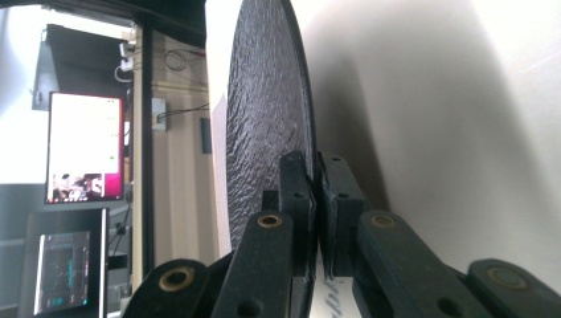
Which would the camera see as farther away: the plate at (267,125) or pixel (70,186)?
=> Pixel (70,186) lies farther out.
